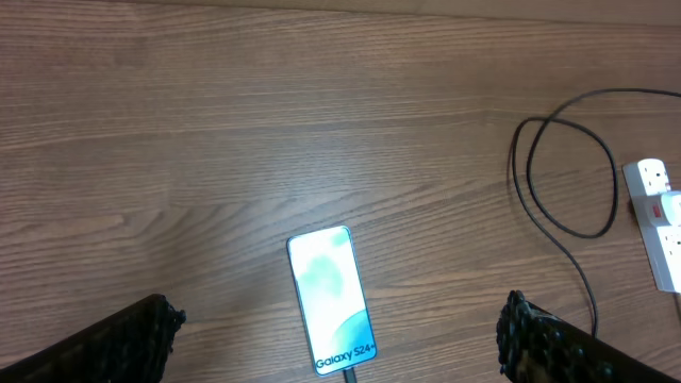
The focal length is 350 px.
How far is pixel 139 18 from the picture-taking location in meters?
0.409

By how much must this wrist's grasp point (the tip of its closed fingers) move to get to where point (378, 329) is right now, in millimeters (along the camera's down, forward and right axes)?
(131, 321, 46)

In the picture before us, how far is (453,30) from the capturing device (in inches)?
20.55

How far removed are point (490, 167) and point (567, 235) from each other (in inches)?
6.28

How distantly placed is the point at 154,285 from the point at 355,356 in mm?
234

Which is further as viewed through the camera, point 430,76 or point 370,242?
point 430,76

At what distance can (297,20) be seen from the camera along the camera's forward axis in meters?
0.460

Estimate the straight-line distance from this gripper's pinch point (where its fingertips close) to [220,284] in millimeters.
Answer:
322

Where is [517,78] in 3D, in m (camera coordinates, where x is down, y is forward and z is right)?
(-0.179, 0.538, 0.277)

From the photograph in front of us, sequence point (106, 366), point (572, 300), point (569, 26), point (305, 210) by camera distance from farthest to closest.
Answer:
1. point (569, 26)
2. point (572, 300)
3. point (305, 210)
4. point (106, 366)

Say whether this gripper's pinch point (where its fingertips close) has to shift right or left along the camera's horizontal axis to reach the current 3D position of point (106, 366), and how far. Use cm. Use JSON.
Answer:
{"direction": "left", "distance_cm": 4.7}

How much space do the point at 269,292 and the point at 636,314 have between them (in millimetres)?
550

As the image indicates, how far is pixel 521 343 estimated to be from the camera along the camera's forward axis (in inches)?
3.49

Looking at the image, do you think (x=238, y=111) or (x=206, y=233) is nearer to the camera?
(x=206, y=233)

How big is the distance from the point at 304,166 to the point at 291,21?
7.79 inches

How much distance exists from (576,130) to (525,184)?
0.145m

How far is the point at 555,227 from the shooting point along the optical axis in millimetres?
508

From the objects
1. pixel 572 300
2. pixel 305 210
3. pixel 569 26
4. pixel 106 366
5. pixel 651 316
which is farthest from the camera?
pixel 569 26

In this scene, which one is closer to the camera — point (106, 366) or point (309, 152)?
point (106, 366)

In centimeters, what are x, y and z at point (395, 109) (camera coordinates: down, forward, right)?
(-11.4, 47.3, 7.4)

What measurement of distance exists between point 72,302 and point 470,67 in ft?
1.900

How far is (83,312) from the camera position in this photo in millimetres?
345

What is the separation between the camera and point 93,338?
6.8 cm

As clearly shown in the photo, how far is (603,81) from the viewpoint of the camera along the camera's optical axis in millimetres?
585

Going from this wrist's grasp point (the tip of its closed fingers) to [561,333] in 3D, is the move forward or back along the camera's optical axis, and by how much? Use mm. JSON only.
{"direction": "back", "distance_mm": 21}

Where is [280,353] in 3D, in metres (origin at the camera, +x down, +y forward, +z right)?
(0.180, 0.384, -0.068)

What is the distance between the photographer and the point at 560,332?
0.074m
